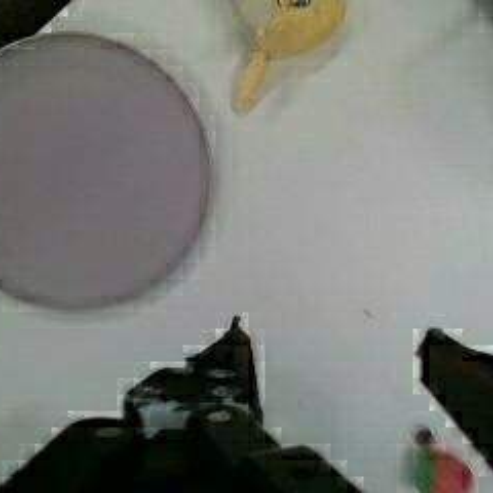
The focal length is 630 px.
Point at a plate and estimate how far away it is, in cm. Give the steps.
Position in the image: (70, 171)
Edges: (71, 31), (71, 307)
Apparent size = 307 - 31 = 276 px
True size ~ 24.0 cm
Depth = focal length * true size / apparent size = 630 * 24.0 / 276 = 54.8 cm
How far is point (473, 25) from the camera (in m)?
0.590
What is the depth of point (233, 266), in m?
0.576
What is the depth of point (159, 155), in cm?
55.8
